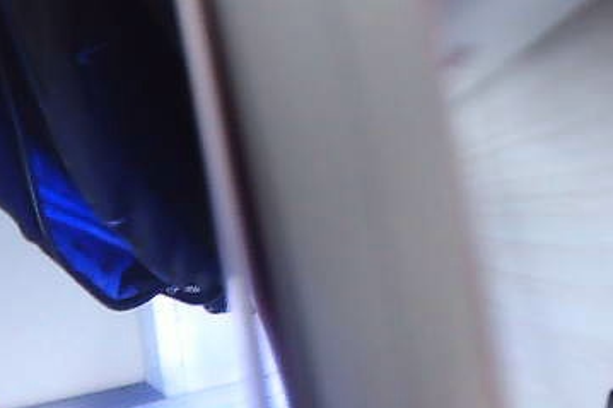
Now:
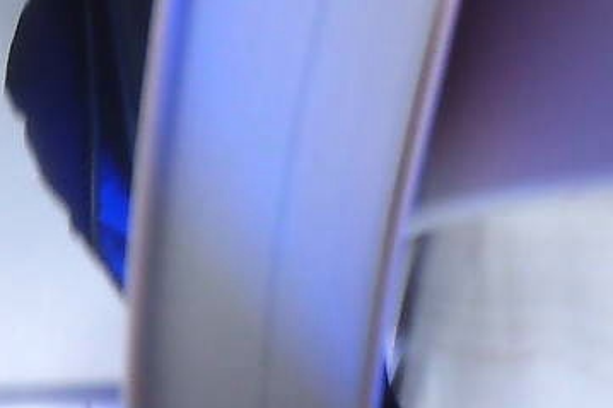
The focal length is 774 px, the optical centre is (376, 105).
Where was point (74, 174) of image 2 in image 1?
[11, 183]
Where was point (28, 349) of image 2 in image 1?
[31, 367]
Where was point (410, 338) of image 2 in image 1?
hidden
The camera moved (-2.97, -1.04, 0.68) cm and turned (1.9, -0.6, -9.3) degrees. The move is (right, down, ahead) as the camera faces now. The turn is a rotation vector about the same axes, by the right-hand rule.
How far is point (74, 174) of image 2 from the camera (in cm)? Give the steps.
In image 1: (11, 183)
Lens distortion: small
Without the rotation = (11, 183) rotated by (-1.9, 0.6, 9.3) degrees = (10, 149)
Shift in x = 10 - 74 = -64 px
Pixels from centre = 10 - 376 = -366 px
Depth = (focal length * move right - pixels from centre * move ahead) / shift = (774 * (-2.97) - (-366) * 0.68) / (-64) = (-2298.78 - (-248.88)) / (-64) = -2049.9 / (-64) = 32.0 cm
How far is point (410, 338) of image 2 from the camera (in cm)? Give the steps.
In image 1: hidden, so can't triangulate
Depth ~ 41.0 cm
